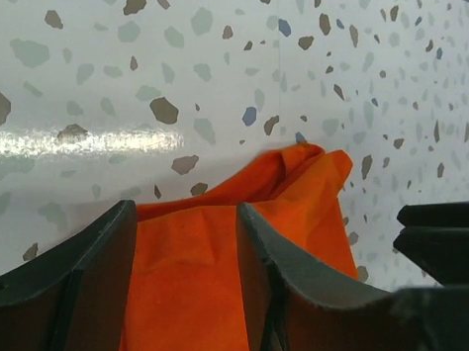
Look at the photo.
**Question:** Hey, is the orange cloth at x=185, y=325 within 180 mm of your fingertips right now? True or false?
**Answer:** true

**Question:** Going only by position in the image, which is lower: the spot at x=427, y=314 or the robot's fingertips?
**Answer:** the spot at x=427, y=314

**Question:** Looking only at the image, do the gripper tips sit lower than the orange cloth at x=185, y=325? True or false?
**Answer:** false

